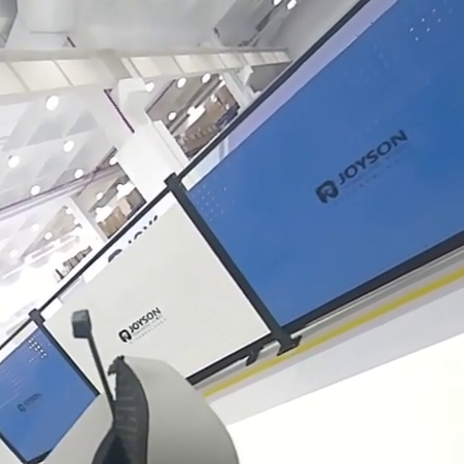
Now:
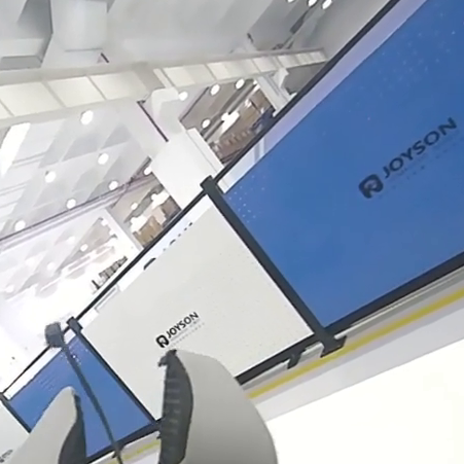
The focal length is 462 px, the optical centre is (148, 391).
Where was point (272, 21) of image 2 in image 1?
[238, 17]
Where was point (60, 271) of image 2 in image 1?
[23, 259]
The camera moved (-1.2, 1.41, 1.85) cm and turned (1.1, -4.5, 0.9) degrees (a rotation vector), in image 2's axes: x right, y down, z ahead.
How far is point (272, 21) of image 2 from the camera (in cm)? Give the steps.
Match in image 1: (238, 17)
Lens distortion: small
Corrected for the turn = (238, 17) rotated by (-1.1, 4.5, -0.9) degrees = (269, 23)
Shift in x = 269 - 272 = -3 px, too small to triangulate
Depth by eye: about 576.8 cm
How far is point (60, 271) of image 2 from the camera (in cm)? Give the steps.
Match in image 1: (23, 259)
Lens distortion: small
Corrected for the turn = (23, 259) rotated by (-1.1, 4.5, -0.9) degrees = (60, 272)
Shift in y = 272 - 271 = 1 px, too small to triangulate
Depth by eye: about 601.0 cm
